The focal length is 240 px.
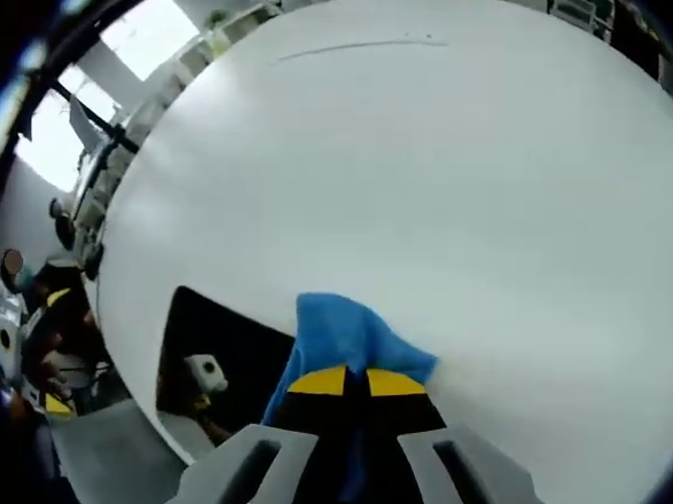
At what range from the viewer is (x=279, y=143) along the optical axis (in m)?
0.222

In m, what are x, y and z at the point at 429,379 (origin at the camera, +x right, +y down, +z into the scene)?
(0.051, 0.071, 0.114)

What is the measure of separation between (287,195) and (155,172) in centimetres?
34.4

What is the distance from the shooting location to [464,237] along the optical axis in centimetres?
13.5

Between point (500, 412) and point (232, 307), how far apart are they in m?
0.198

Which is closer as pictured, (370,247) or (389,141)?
(370,247)

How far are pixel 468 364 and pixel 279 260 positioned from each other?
0.142 meters

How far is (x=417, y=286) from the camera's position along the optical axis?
13.5 centimetres

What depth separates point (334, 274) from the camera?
0.155 m

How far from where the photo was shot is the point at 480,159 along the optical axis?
0.486ft

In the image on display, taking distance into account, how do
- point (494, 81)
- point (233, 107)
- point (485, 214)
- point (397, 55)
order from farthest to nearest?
point (233, 107)
point (397, 55)
point (494, 81)
point (485, 214)

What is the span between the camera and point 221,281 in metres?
0.185

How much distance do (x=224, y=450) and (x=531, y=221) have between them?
0.635 feet

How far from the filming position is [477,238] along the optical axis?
132 mm

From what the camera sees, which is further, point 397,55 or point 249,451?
point 397,55

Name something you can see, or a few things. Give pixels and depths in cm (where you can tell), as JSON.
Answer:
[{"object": "blue cloth", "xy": [344, 337], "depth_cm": 11.6}, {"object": "mirror", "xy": [212, 357]}]

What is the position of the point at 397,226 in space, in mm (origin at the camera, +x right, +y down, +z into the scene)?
(39, -17, 152)

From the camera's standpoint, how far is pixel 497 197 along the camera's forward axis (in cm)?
13.5
